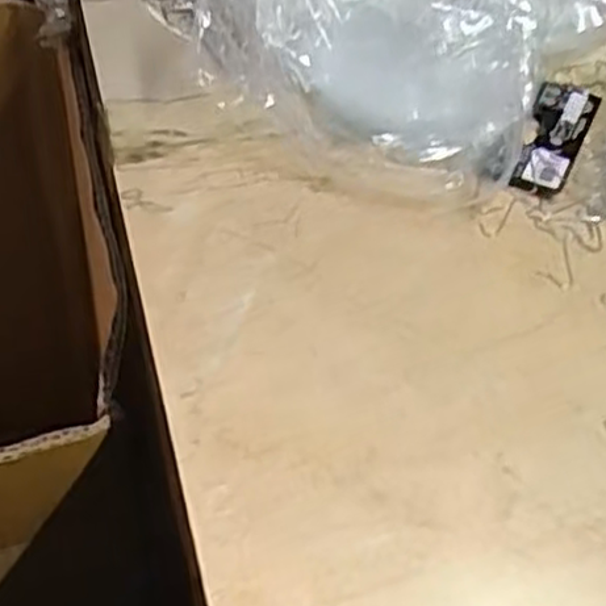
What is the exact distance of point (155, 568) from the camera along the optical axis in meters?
0.499

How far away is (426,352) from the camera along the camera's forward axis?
14.78 inches

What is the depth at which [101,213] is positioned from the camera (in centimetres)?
45.6

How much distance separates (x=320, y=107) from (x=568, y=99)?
0.139 metres

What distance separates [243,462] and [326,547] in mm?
43

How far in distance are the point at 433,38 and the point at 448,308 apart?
17.1 centimetres

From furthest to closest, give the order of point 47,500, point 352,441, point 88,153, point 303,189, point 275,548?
point 88,153 > point 303,189 > point 47,500 > point 352,441 > point 275,548

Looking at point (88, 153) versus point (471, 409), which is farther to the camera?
point (88, 153)

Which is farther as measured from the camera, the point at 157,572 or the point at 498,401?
the point at 157,572

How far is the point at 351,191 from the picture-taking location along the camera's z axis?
440mm

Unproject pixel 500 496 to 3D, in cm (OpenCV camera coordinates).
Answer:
(7.0, 6.9, 33.3)

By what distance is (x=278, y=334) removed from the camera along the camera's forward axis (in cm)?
37.4

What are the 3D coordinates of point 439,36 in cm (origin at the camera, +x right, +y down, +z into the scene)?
(7.3, -14.3, 48.7)

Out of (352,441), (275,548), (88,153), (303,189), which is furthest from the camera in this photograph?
(88,153)

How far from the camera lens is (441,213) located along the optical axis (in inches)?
17.14

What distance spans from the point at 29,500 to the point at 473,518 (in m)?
0.189

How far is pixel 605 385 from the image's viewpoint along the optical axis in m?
0.372

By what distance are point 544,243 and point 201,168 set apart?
6.55 inches

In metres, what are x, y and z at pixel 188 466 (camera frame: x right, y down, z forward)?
(-0.041, 0.058, 0.325)

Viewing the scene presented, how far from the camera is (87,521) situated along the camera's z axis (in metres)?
0.480

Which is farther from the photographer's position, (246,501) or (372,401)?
(372,401)

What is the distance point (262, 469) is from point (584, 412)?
129 millimetres

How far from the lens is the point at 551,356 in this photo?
14.96 inches
